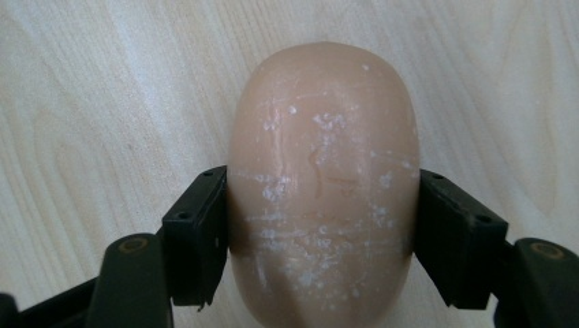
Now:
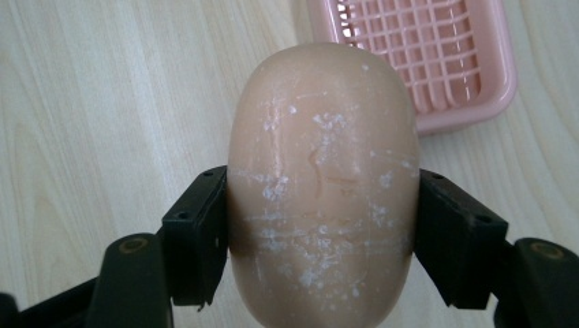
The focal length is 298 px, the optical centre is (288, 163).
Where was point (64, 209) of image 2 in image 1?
[40, 34]
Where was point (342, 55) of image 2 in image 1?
moved
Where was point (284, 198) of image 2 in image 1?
moved
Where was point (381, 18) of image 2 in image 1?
out of view
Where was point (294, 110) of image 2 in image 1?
moved
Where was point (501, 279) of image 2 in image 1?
on the gripper
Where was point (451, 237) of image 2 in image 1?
on the gripper
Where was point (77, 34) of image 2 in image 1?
out of view
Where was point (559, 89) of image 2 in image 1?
out of view
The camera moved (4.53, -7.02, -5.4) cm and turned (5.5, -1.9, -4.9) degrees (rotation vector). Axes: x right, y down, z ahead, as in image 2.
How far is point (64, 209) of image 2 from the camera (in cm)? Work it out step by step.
Same point in image 1: (40, 34)
Lens distortion: small
With the camera's turn undone = (40, 34) rotated by (-5.5, 1.9, 4.9) degrees = (75, 51)
Parallax in y = 51 - 209 = -158 px
Pixels from centre = 51 - 163 = -112 px
Depth = (focal length × move down - pixels from centre × move ahead) / parallax = (298 × (-7.02) - (-112) × (-5.4)) / (-158) = (-2091.96 - 604.8) / (-158) = -2696.76 / (-158) = 17.1 cm
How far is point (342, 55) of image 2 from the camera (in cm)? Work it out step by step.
Same point in image 1: it moved, so can't triangulate
Depth ≈ 7.4 cm
